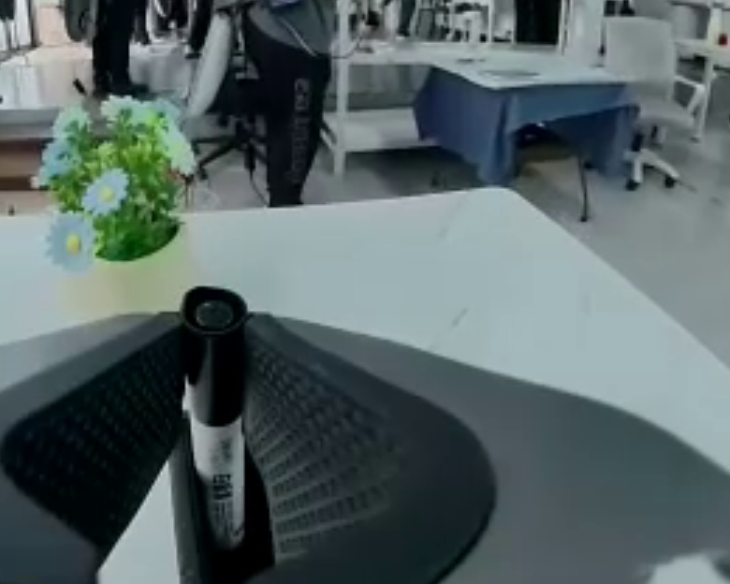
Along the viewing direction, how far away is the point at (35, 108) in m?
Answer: 2.14
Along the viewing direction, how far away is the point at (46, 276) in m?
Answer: 0.34
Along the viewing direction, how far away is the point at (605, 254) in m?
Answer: 1.85
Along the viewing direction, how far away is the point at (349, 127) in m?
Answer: 2.36
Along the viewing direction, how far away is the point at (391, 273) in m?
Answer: 0.43
